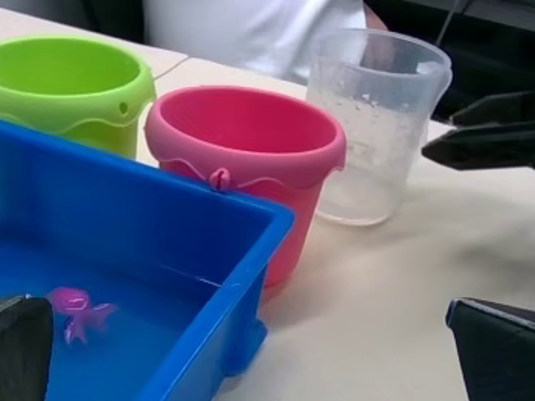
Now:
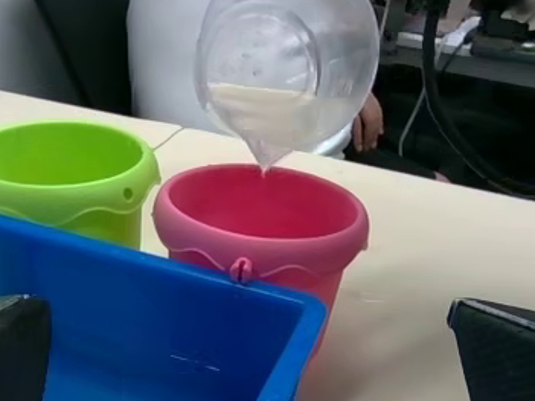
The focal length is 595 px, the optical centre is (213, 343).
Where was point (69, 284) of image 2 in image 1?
[64, 189]
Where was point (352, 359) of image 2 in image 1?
[328, 277]
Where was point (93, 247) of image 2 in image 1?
[87, 154]
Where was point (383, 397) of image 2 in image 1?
[352, 312]
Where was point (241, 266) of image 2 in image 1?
[220, 175]
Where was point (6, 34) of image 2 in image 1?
out of view
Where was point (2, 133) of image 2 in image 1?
[7, 45]
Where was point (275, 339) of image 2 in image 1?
[248, 245]
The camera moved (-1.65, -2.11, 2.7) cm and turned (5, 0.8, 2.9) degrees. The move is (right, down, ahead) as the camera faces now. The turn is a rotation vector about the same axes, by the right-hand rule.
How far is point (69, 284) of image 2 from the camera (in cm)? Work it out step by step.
Same point in image 1: (64, 189)
Lens distortion: small
Corrected for the turn = (64, 189) rotated by (-5, -0.8, -2.9) degrees = (52, 251)
Shift in y = 251 - 284 = -33 px
Pixels from centre = 251 - 343 = -92 px
Depth = (focal length × move down - pixels from centre × move ahead) / shift = (595 × (-2.11) - (-92) × 2.7) / (-33) = (-1255.45 - (-248.4)) / (-33) = -1007.05 / (-33) = 30.5 cm
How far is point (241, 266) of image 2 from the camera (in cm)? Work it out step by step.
Same point in image 1: (220, 175)
Lens distortion: small
Corrected for the turn = (220, 175) rotated by (-5, -0.8, -2.9) degrees = (205, 230)
Shift in x = 205 - 241 = -36 px
Pixels from centre = 205 - 213 = -8 px
Depth = (focal length × move right - pixels from centre × move ahead) / shift = (595 × (-1.65) - (-8) × 2.7) / (-36) = (-981.75 - (-21.6)) / (-36) = -960.15 / (-36) = 26.7 cm
